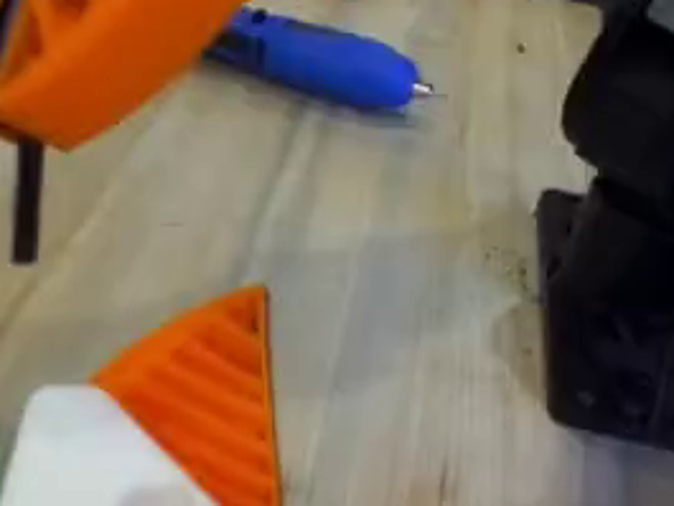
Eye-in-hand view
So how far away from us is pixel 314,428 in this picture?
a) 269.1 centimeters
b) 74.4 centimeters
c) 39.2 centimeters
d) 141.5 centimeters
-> c) 39.2 centimeters
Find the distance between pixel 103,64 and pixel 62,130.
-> 1.4 centimeters
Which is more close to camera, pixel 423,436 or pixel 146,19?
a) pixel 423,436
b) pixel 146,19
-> b) pixel 146,19
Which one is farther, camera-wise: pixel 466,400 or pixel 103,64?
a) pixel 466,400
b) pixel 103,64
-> a) pixel 466,400
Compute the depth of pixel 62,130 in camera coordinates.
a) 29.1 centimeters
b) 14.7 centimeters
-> b) 14.7 centimeters
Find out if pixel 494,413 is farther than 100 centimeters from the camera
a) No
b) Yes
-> a) No
